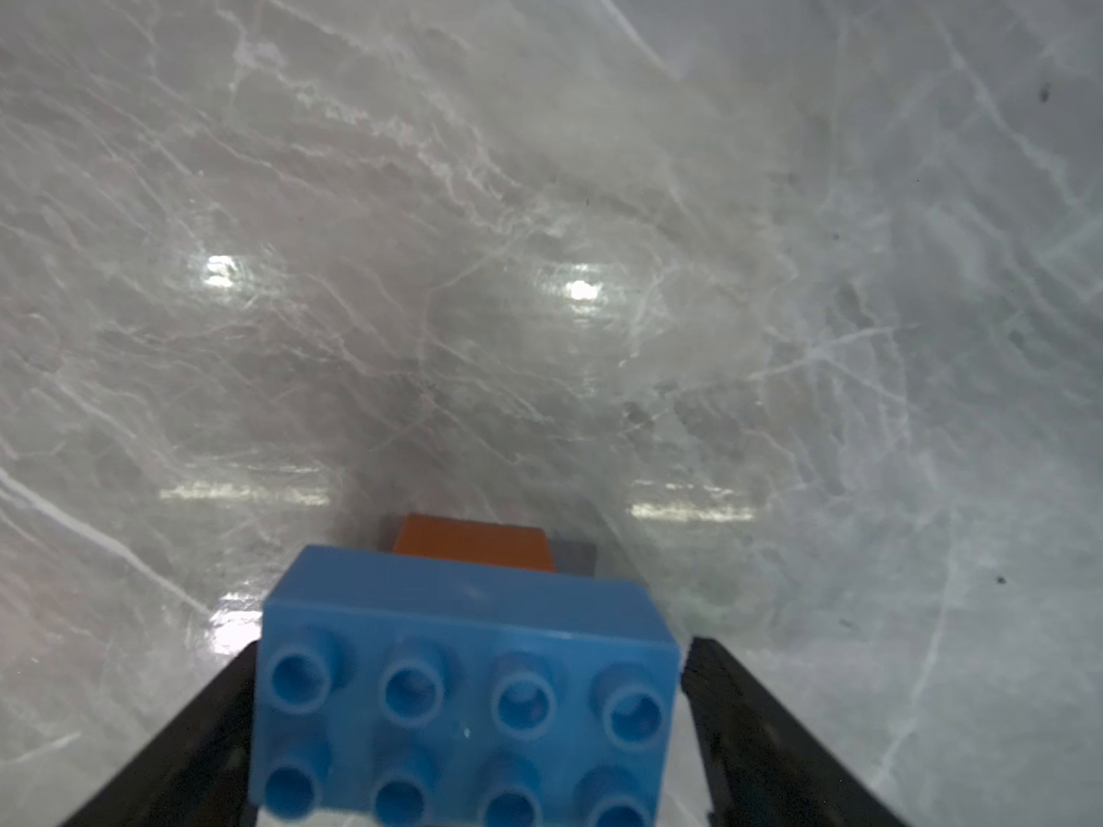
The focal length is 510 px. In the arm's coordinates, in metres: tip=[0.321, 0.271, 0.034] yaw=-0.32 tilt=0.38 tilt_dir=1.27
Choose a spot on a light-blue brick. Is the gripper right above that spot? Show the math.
Light-blue brick: pixel (464, 719)
Going straight down, the gripper lands at: (486, 667)
Gap right in the picture ≈ -0.003 m
Gap up in the picture ≈ 0.004 m
Picture right, in the arm's axes = (cos(yaw), sin(yaw)) = (cos(-0.32), sin(-0.32)) = (0.949, -0.315)
Picture up, in the arm's axes = (-sin(yaw), cos(yaw)) = (0.315, 0.949)
Move = gap right × picture right + gap up × picture up = -0.003 × (0.949, -0.315) + 0.004 × (0.315, 0.949) = (-0.002, 0.005) m
New position = tip + move = (0.321, 0.271) + (-0.002, 0.005) = (0.319, 0.276) m
Distance to move = √((-0.002)² + 0.005²) = 0.005 m
Lined up (within 0.02 m)? 0.005 < 0.02, so yes
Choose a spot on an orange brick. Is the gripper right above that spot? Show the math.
Orange brick: pixel (471, 545)
Going straight down, the gripper lands at: (486, 667)
Gap right in the picture ≈ -0.004 m
Gap up in the picture ≈ 0.018 m
Picture right, in the arm's axes = (cos(yaw), sin(yaw)) = (cos(-0.32), sin(-0.32)) = (0.949, -0.315)
Picture up, in the arm's axes = (-sin(yaw), cos(yaw)) = (0.315, 0.949)
Move = gap right × picture right + gap up × picture up = -0.004 × (0.949, -0.315) + 0.018 × (0.315, 0.949) = (0.002, 0.018) m
New position = tip + move = (0.321, 0.271) + (0.002, 0.018) = (0.323, 0.289) m
Distance to move = √(0.002² + 0.018²) = 0.018 m
Lined up (within 0.02 m)? 0.018 < 0.02, so yes
